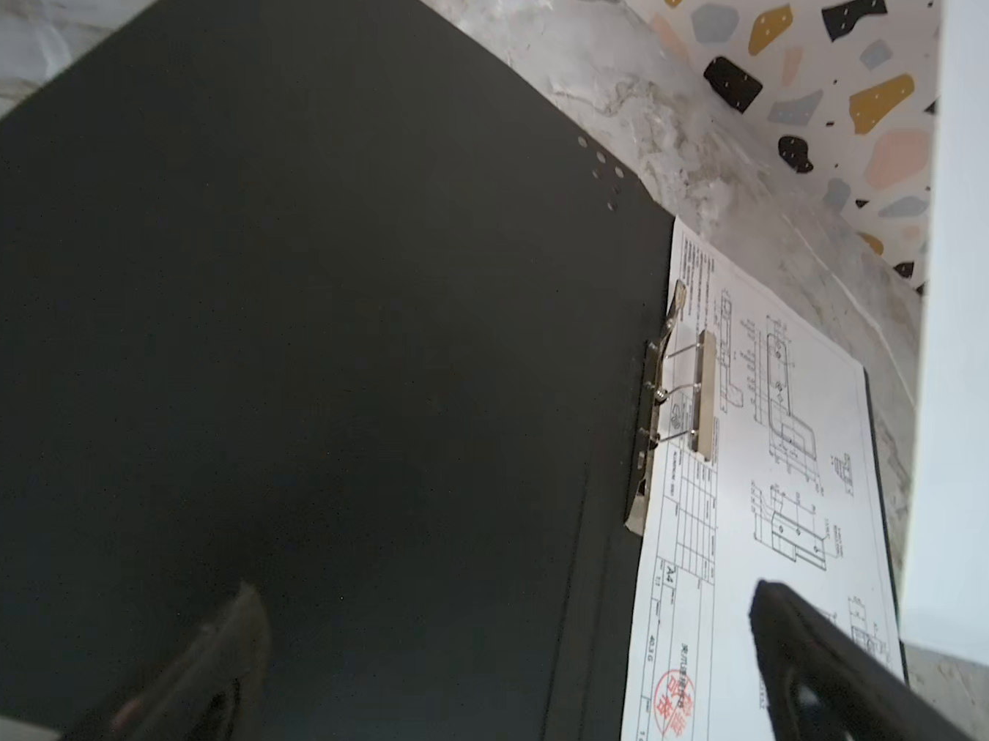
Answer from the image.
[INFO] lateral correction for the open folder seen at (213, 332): left
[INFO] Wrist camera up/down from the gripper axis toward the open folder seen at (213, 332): up
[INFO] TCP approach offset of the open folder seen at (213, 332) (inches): 3.3
